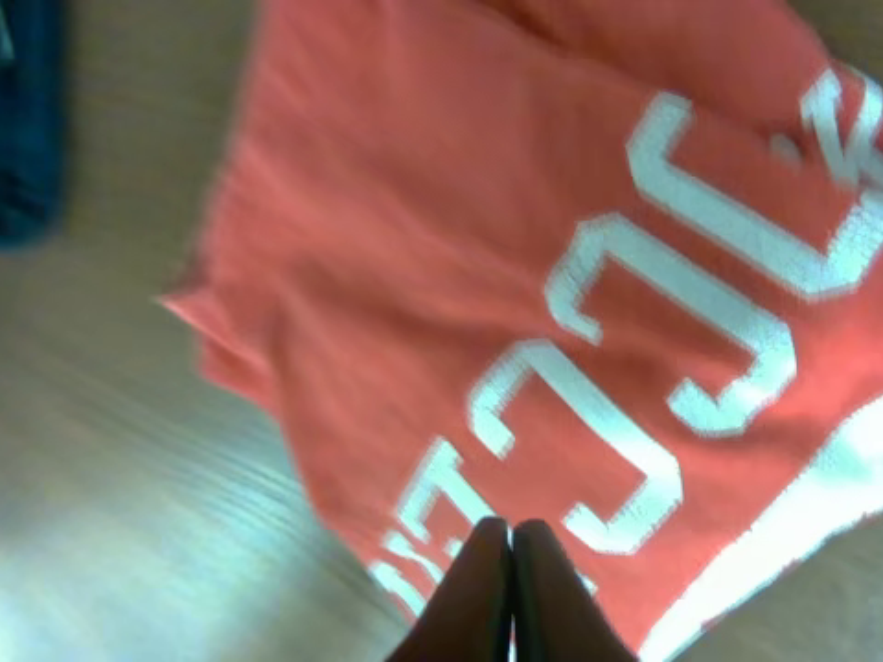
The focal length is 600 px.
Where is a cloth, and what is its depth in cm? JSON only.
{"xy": [595, 313], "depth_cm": 12.9}
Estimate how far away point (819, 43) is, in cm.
13.7
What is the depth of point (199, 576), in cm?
30.9
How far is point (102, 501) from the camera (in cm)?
36.0
